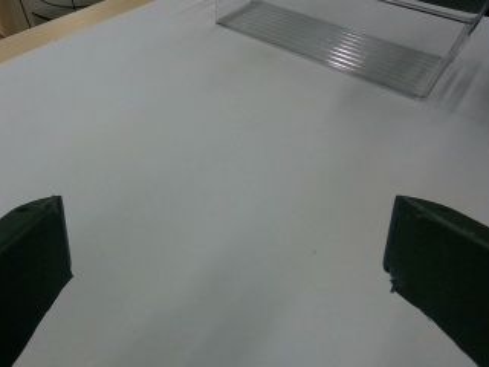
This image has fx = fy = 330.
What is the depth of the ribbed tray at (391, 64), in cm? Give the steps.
Physical span ≈ 24.3 cm
Edge pixels: (230, 15), (434, 79)
Apparent span = √((434 - 230)² + (79 - 15)²) = 214 px
Distance = focal length × physical span / apparent span = 330 × 24.3 / 214 = 37.5 cm
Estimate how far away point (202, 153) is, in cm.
26.1
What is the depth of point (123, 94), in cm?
31.3
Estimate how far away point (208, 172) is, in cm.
24.9
